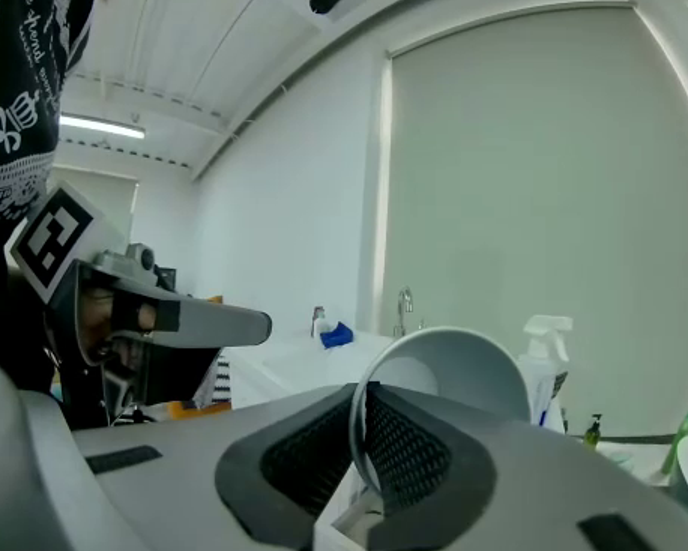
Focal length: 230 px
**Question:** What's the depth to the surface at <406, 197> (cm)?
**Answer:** ~104.9 centimeters

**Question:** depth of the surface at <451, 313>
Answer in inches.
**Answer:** ~34.6 inches

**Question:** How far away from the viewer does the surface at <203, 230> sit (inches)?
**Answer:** ~114.9 inches

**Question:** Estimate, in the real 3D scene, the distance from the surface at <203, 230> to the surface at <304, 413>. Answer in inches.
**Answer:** ~138.9 inches

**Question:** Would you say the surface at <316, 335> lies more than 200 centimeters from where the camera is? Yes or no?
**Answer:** no

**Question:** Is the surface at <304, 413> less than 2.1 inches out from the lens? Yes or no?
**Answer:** no

